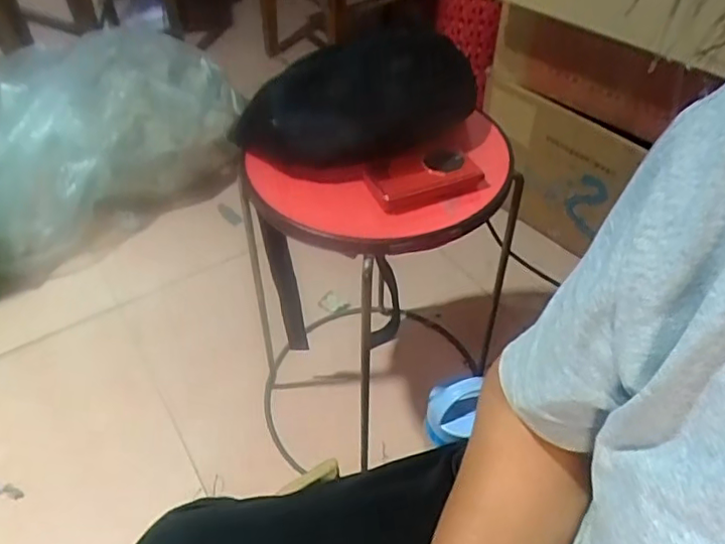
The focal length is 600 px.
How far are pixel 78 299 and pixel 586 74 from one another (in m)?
1.07

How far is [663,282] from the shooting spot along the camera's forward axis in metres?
0.28

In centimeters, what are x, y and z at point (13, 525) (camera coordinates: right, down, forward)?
(-52.1, 37.8, 89.1)

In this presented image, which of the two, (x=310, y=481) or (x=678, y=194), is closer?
(x=678, y=194)

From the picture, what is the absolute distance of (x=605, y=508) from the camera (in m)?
0.34

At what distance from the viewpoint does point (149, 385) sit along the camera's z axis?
992 mm

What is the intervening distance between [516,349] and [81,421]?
2.663 feet

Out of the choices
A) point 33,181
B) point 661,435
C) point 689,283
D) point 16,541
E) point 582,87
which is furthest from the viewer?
point 33,181

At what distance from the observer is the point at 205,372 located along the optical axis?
1.01m

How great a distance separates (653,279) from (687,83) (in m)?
0.98

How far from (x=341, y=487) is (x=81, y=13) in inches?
61.55

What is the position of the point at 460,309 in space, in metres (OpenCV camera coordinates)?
(0.190, 0.073, 1.158)

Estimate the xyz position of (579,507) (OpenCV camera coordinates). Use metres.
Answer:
(0.149, 0.161, 0.409)

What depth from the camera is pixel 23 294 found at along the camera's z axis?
1.21 metres

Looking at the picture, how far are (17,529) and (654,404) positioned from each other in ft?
3.11

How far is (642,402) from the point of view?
28.1 centimetres

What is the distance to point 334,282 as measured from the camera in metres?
1.13

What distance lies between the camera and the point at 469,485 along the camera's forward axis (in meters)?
0.43

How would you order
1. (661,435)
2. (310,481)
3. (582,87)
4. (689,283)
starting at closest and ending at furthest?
(689,283) < (661,435) < (310,481) < (582,87)

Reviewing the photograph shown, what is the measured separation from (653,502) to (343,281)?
2.852ft

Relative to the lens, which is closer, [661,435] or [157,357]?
[661,435]

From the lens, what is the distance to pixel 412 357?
1089 millimetres

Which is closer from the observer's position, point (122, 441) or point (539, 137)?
point (122, 441)
